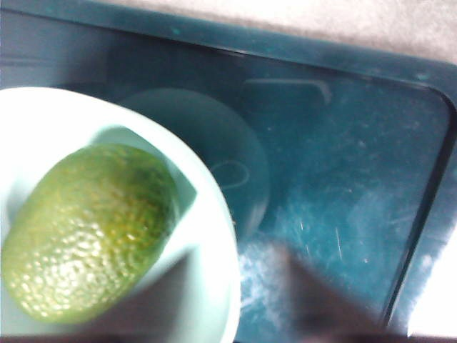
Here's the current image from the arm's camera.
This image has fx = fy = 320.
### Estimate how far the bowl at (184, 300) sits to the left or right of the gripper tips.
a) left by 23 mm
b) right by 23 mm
a)

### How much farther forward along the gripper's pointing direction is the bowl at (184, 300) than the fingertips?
9 mm

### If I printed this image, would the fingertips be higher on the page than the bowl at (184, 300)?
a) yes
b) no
a)

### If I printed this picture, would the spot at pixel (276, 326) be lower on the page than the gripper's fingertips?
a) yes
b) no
a)

